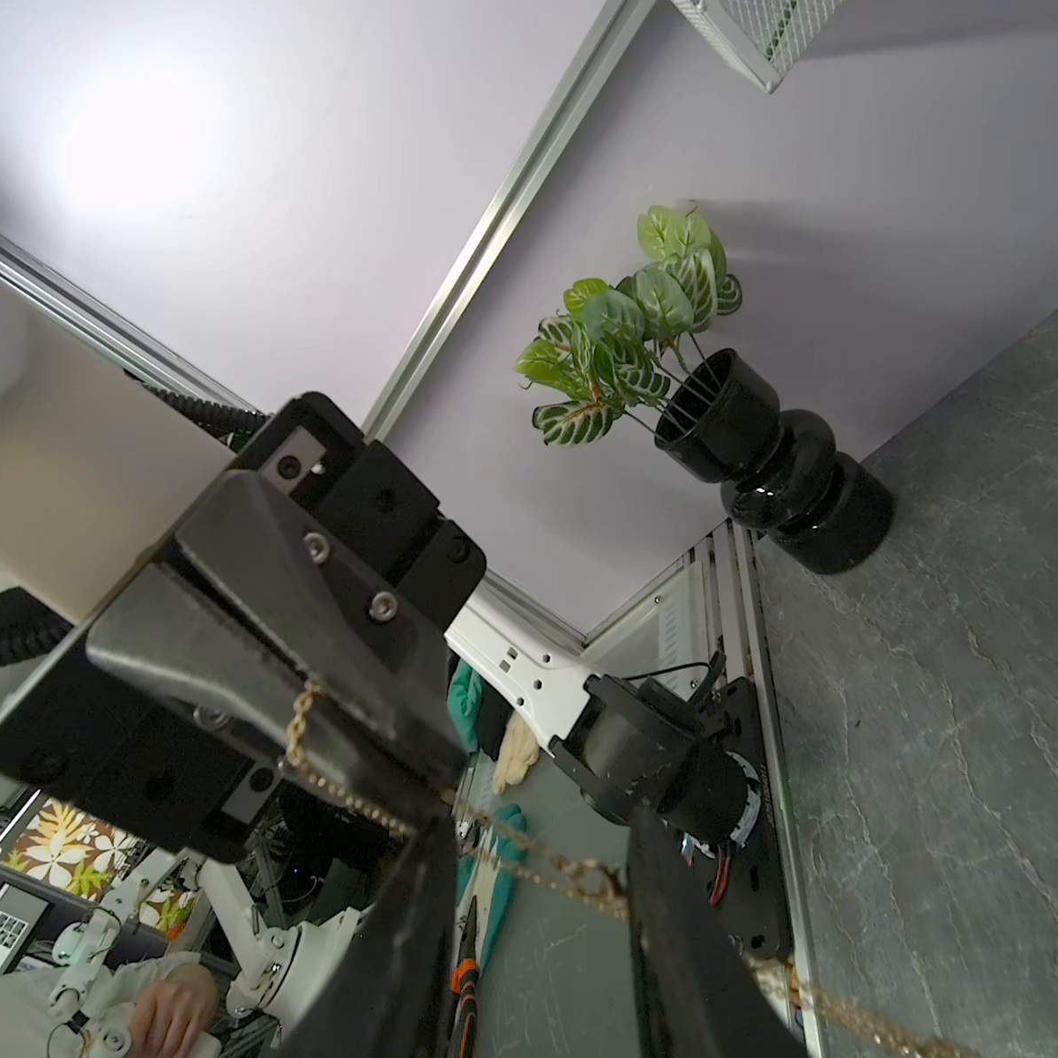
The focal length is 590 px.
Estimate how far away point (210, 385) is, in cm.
67.6
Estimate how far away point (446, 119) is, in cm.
49.1
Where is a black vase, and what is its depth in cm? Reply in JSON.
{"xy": [798, 490], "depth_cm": 45.4}
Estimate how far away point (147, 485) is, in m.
0.136
